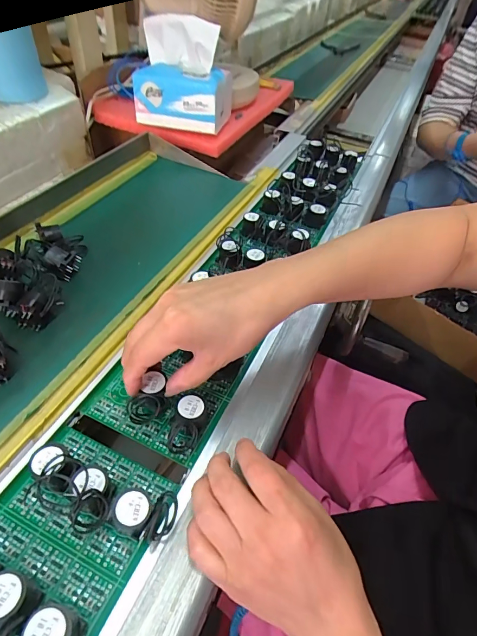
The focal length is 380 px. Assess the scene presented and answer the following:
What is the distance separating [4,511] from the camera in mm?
255

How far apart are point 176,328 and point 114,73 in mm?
643

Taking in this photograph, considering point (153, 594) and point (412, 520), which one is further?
point (412, 520)

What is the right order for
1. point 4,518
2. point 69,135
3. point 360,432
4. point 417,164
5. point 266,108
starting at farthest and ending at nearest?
point 417,164, point 266,108, point 69,135, point 360,432, point 4,518

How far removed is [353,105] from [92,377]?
108.6cm

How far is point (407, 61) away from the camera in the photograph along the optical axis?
128.4cm

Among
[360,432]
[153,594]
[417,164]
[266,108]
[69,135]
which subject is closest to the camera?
[153,594]

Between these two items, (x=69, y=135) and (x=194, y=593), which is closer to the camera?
(x=194, y=593)

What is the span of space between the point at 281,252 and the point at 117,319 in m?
0.210

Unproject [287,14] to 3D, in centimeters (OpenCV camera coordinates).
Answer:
(15.3, -94.4, 120.1)

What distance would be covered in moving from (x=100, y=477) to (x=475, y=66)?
1.040 metres

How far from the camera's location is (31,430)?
0.931 ft

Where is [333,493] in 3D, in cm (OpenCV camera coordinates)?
(11.7, 21.7, 46.2)

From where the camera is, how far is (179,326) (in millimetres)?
247

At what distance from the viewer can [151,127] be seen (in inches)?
23.35

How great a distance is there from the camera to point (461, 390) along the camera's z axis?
551mm

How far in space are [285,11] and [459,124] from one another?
2.226ft

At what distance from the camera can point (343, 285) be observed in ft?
0.982

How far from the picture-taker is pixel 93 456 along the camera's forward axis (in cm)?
28.6

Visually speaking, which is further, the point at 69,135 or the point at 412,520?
the point at 69,135

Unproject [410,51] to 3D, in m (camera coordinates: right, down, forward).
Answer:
(0.586, -0.907, 1.311)

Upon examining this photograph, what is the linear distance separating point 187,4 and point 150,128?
242 millimetres

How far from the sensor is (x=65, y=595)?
0.742ft
